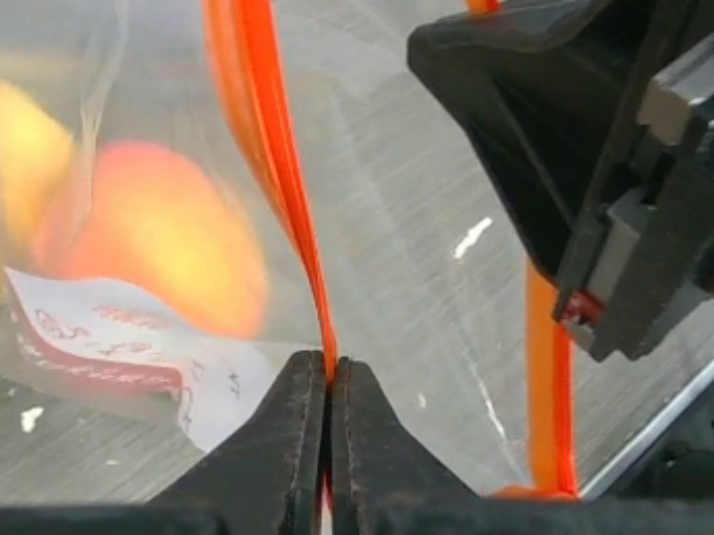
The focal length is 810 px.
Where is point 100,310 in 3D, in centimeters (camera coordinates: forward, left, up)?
(32.8, 10.4, -1.7)

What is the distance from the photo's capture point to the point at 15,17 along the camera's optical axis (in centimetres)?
33.1

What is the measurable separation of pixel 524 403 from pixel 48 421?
0.808ft

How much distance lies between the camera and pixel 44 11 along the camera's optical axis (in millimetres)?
337

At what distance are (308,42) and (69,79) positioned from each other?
0.12 metres

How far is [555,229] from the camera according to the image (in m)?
0.19

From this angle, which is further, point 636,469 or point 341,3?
point 636,469

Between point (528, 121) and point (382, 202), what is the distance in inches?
8.84

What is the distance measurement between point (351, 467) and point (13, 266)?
0.26 m

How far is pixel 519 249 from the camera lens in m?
0.45

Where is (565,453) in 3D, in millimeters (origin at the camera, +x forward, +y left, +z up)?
(234, -60, -53)

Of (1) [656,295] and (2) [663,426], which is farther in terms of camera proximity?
(2) [663,426]

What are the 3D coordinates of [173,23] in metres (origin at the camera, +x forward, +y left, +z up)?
(0.360, 0.081, 0.108)

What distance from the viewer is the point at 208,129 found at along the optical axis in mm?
364

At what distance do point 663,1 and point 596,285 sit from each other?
0.06 meters

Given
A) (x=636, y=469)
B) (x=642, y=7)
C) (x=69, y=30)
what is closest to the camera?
(x=642, y=7)

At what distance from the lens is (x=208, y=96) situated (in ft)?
1.20

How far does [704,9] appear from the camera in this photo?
111 mm

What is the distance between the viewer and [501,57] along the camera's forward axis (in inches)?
7.11

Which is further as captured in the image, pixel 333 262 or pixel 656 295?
pixel 333 262

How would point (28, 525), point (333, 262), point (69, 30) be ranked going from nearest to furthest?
point (28, 525), point (69, 30), point (333, 262)

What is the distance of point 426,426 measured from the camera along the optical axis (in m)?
0.41

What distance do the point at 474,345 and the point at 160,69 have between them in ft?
0.68
